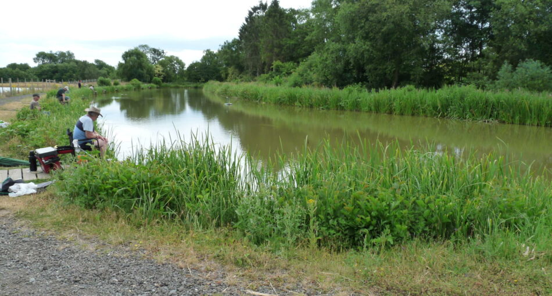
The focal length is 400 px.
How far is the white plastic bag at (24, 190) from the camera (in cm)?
528.1
